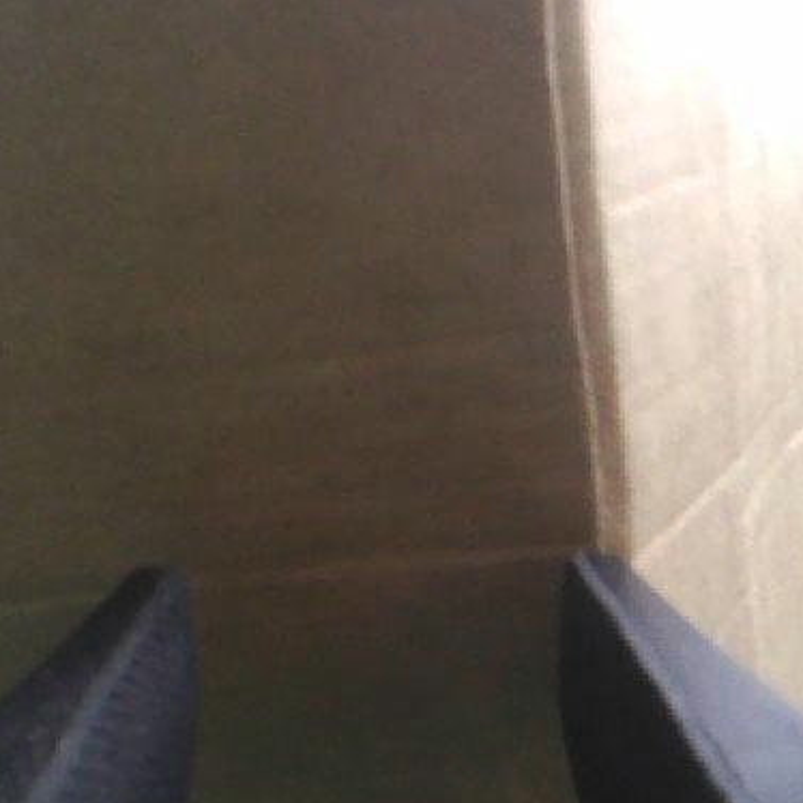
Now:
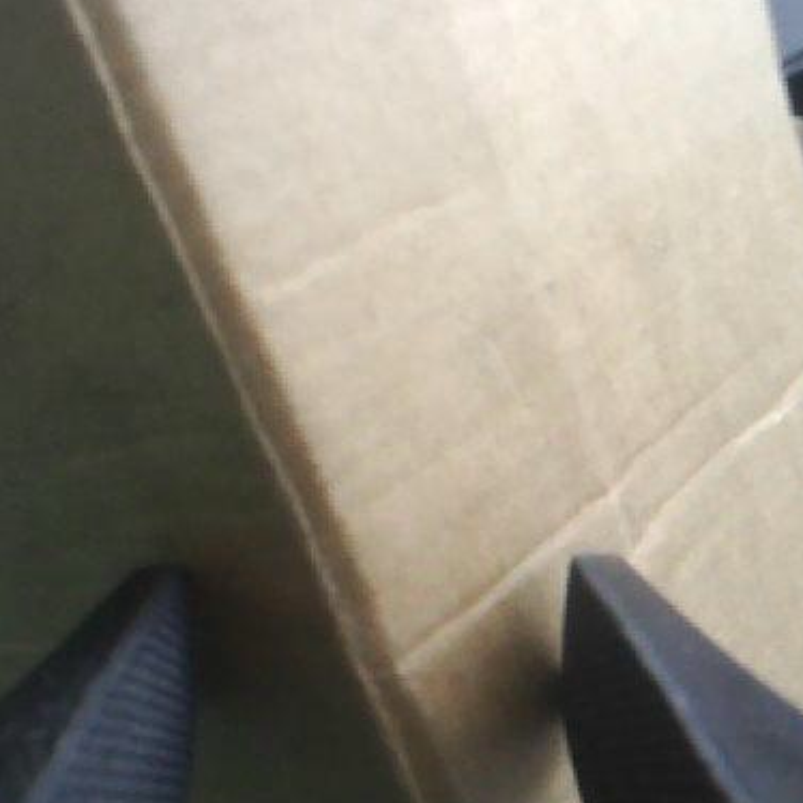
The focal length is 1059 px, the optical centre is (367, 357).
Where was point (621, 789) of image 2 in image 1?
on the gripper
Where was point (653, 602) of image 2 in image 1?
on the gripper
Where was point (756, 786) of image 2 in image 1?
on the gripper
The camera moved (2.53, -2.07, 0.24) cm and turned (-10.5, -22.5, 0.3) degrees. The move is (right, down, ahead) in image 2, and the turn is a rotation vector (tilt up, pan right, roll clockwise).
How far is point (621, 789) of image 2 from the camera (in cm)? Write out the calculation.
Match in image 1: it moves with the camera, so can't triangulate
Depth ≈ 9.8 cm
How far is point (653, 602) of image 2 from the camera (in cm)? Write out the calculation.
Match in image 1: it moves with the camera, so can't triangulate
Depth ≈ 10.2 cm
